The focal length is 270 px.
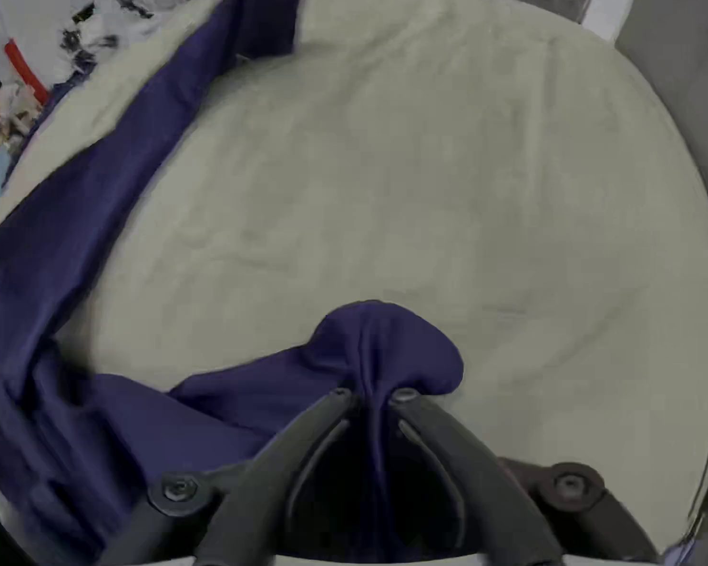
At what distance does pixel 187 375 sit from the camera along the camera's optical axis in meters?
0.13

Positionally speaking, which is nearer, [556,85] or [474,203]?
[474,203]

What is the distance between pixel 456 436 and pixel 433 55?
0.988ft

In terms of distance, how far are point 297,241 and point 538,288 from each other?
136 millimetres

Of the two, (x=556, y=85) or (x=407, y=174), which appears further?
(x=556, y=85)

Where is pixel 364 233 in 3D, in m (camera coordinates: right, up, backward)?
(0.006, 0.027, -0.143)

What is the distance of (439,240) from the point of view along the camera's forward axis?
5.47 inches

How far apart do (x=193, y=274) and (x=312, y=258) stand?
0.07 meters

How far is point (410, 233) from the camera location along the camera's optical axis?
0.14 metres

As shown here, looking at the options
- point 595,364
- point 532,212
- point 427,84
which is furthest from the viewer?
point 427,84

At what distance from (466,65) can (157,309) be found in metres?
0.33

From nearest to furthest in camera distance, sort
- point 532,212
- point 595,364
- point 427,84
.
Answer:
point 595,364 → point 532,212 → point 427,84

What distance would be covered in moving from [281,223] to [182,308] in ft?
0.25

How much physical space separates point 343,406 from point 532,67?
363 millimetres

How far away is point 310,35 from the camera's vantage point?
221 mm

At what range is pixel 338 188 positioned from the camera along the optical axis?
0.15 meters

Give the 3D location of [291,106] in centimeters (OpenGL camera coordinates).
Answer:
(-5.2, 13.5, -17.8)

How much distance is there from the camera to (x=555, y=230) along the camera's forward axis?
13.5cm

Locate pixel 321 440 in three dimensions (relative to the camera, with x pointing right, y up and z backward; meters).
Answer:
(-0.010, -0.046, -0.071)

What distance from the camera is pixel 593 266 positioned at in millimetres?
126

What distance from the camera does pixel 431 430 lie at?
6.9 cm

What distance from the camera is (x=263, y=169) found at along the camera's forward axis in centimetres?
16.1

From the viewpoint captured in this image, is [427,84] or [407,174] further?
[427,84]
